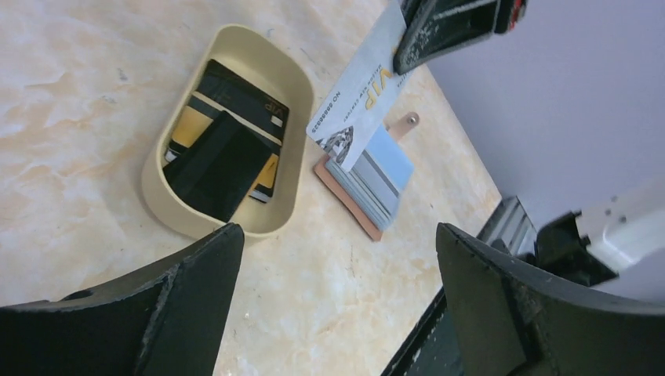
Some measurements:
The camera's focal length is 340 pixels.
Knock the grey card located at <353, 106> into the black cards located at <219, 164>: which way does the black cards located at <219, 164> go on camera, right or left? Left
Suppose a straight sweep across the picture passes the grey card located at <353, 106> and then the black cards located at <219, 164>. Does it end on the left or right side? Left
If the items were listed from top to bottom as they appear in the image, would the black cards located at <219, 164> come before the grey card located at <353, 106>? No
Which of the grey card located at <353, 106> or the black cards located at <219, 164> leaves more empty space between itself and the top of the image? The black cards
